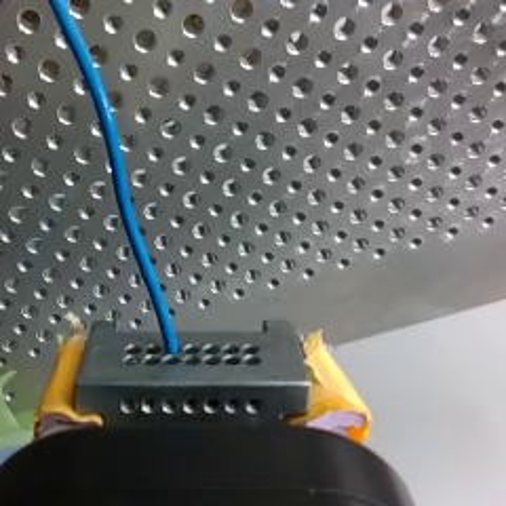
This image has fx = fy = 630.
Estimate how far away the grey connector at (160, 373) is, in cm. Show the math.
Real size ≈ 4.0 cm
Endpoints: (79, 373), (306, 373)
Size in pixels = 306 - 79 = 227 px
Depth = focal length · real size / size in pixels = 630 · 4.0 / 227 = 11.1 cm
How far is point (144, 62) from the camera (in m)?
0.260
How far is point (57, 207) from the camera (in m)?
0.302
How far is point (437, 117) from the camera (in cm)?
29.9
